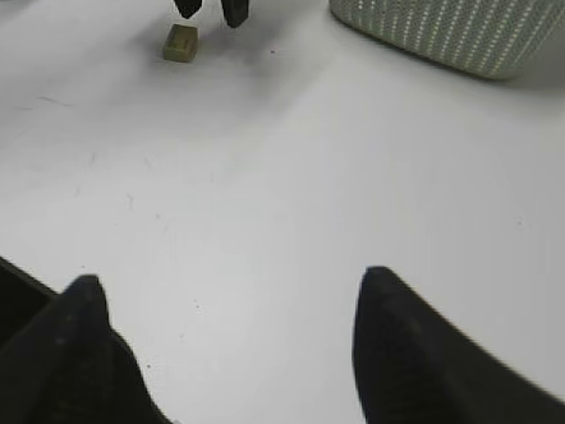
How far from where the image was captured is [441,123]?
0.478 m

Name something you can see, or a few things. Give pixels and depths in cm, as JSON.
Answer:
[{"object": "eraser", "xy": [183, 42], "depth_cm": 49.5}]

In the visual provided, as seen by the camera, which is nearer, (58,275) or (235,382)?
(235,382)

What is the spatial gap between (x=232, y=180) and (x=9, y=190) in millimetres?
151

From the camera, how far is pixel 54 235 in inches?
15.59

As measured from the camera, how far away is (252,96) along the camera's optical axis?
0.482 m

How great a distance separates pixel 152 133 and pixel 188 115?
0.031m

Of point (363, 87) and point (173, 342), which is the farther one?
point (363, 87)

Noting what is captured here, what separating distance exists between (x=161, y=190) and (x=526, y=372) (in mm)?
247

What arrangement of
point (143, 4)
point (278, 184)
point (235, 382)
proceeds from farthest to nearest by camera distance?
point (143, 4) → point (278, 184) → point (235, 382)

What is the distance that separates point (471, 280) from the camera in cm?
39.7

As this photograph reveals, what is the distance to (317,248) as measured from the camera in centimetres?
40.3

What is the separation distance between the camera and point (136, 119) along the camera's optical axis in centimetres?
46.0

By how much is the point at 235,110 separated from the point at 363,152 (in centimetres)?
10.1

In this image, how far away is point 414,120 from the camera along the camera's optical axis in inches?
18.82

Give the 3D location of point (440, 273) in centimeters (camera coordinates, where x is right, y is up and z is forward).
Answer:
(9.7, -3.8, 39.9)

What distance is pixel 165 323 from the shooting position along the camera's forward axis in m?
0.366

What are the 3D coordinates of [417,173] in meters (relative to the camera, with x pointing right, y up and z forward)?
(0.094, 0.028, 0.447)
